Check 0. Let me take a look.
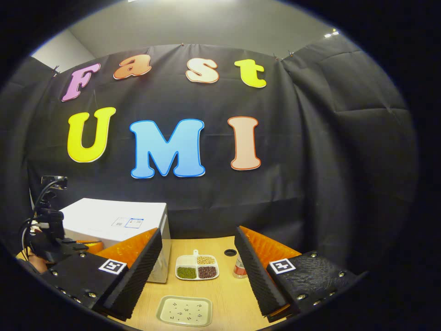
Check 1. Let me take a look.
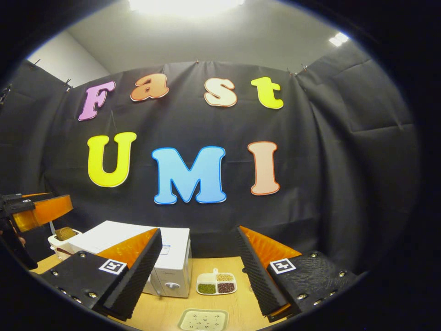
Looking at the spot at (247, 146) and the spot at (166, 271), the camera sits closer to the spot at (166, 271).
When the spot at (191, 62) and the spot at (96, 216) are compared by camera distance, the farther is the spot at (191, 62).
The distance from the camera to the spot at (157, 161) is 610 mm.
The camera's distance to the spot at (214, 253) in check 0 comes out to 518 mm.
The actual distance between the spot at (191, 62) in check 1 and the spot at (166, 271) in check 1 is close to 1113 mm.
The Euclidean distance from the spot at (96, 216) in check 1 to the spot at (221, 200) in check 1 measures 683 mm.
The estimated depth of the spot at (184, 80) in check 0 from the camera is 593 mm.
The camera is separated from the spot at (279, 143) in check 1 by 705 mm.
